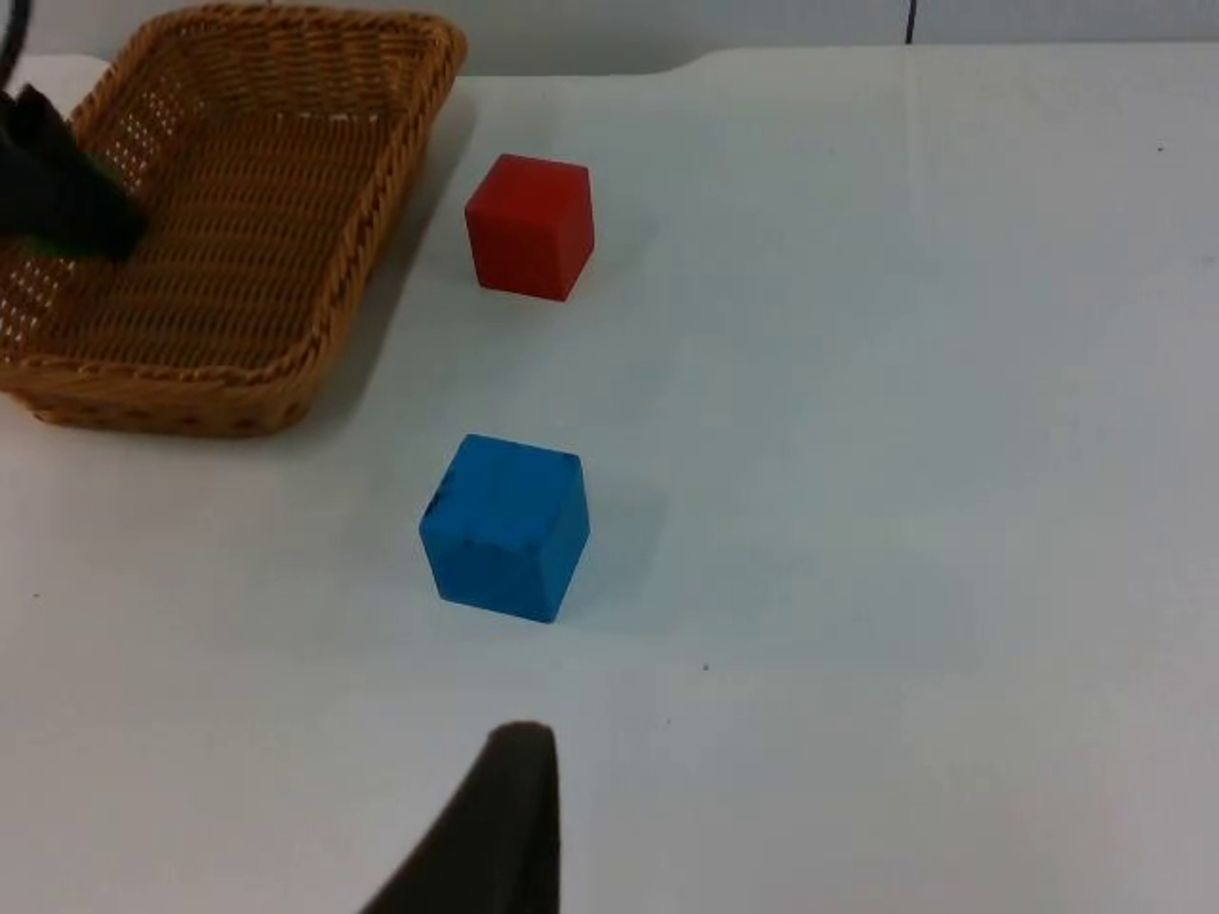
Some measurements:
At what distance from the camera does the basket appear?
a. 68.0 centimeters
b. 138.4 centimeters
a
Before the grasp: does the red cube at (x=530, y=208) fit within a 4 centimeters grip aperture?
a. Yes
b. No
b
Quick one: the red cube at (x=530, y=208) or the blue cube at (x=505, y=518), which is farther out from the camera?
a. the red cube
b. the blue cube
a
